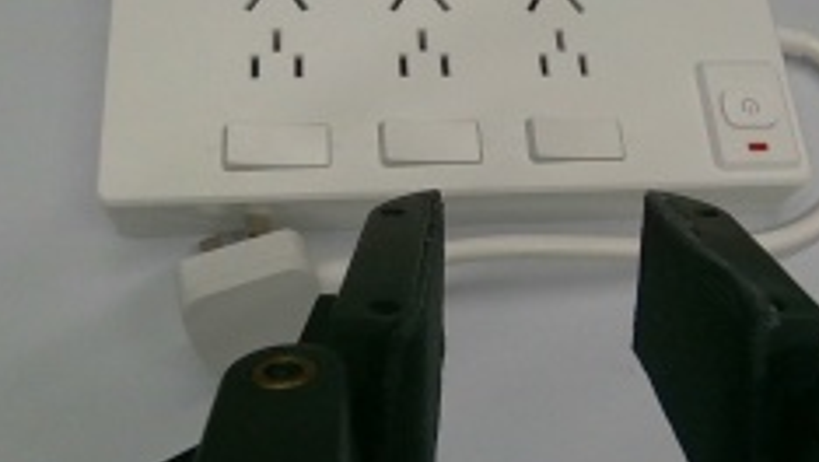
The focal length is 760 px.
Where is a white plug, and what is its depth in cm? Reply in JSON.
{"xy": [250, 281], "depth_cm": 19.2}
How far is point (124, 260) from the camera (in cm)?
22.5
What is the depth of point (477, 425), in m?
0.223
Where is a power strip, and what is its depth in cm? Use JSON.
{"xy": [544, 85], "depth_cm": 23.6}
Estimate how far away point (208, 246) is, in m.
0.226
